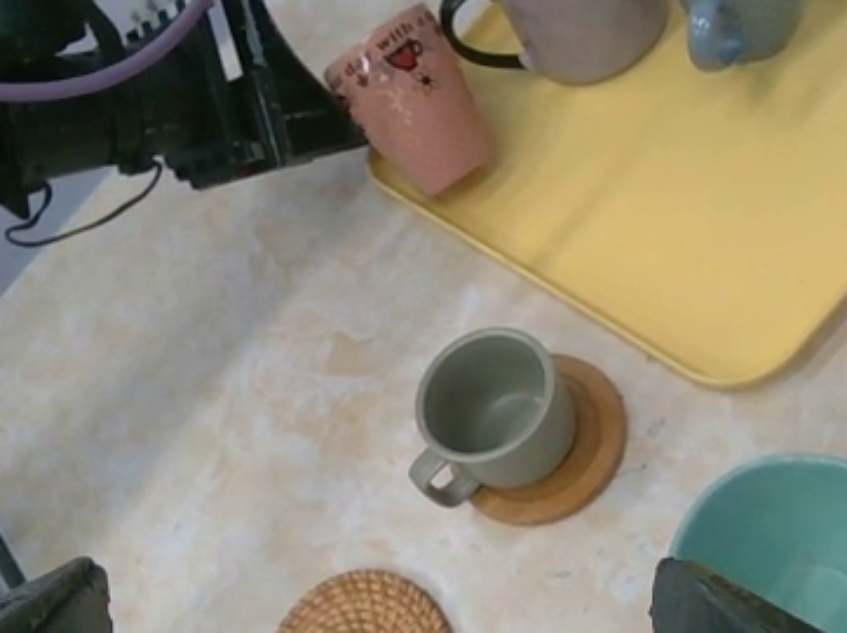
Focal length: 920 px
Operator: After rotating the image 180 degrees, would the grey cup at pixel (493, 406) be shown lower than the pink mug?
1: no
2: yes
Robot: 1
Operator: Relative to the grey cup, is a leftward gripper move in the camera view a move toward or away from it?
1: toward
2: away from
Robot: 2
